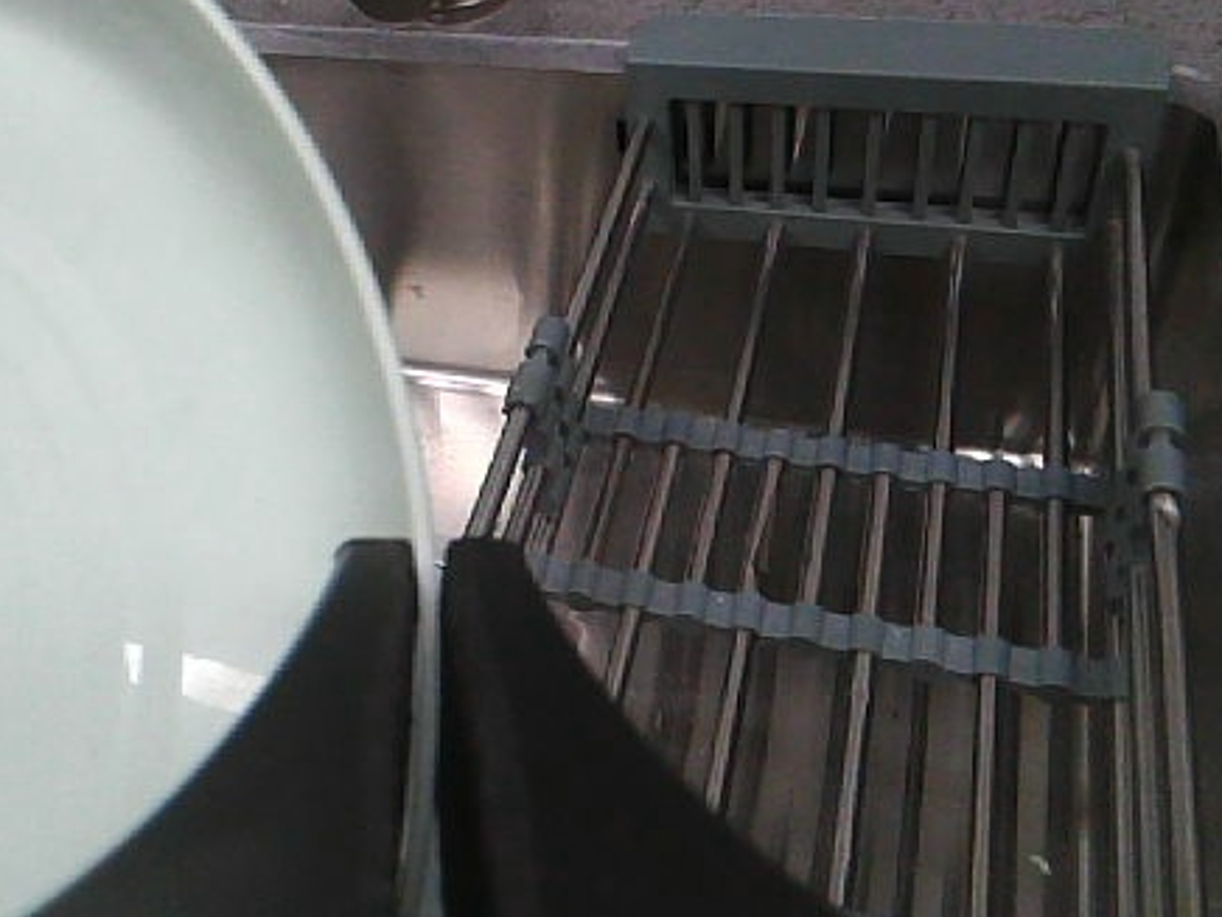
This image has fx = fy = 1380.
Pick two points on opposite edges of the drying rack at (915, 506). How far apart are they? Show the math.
Physical size ≈ 19.9 cm
Edges: (469, 526), (1180, 495)
Size in pixels = √((1180 − 469)² + (526 − 495)²) = 712 px
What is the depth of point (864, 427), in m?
0.504
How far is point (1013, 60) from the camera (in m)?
0.516
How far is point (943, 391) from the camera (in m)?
0.495
